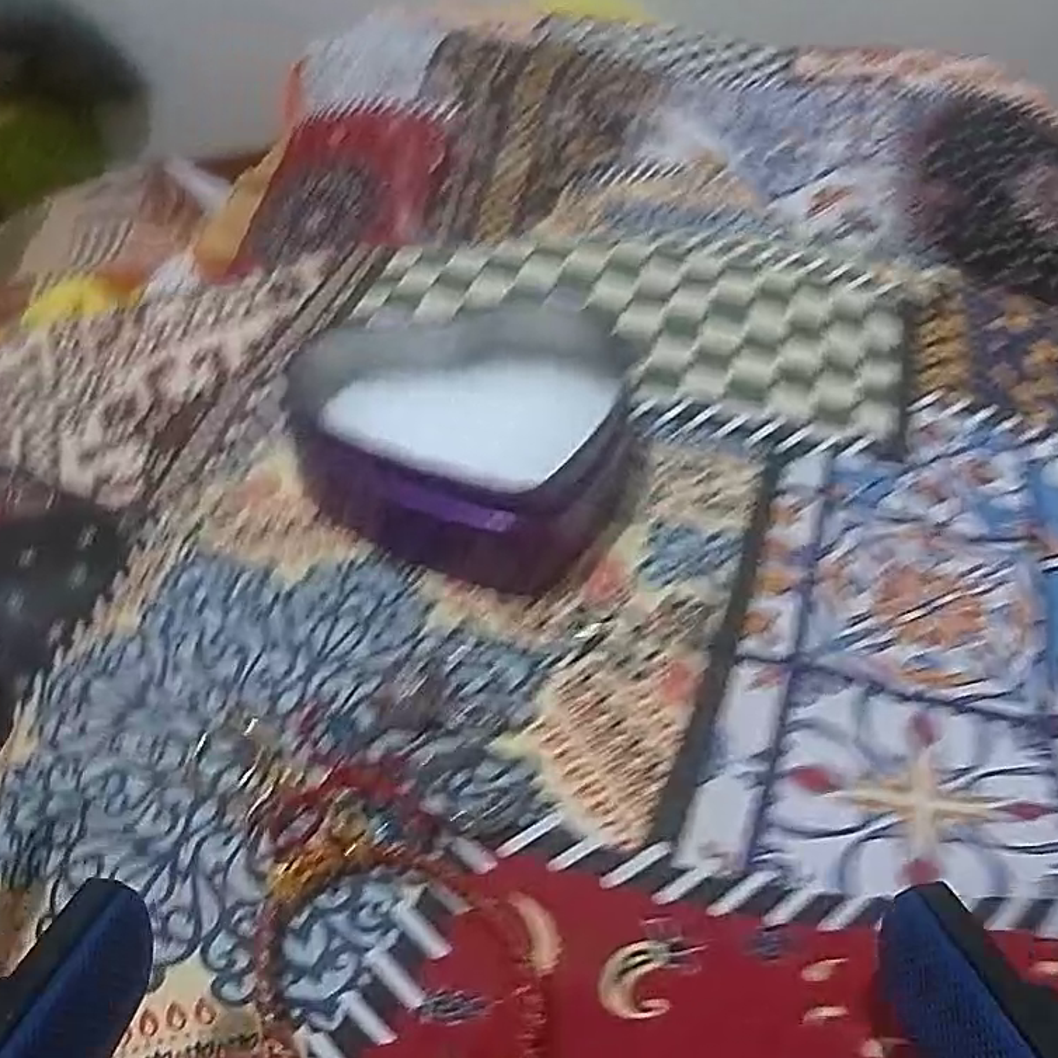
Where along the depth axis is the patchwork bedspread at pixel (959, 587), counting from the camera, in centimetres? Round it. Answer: 21 cm
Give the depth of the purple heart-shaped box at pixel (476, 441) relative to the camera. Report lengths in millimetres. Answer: 229 mm
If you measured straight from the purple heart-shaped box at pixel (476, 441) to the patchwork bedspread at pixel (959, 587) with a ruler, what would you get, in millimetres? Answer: 136 mm
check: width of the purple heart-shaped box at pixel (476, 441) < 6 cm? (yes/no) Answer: no
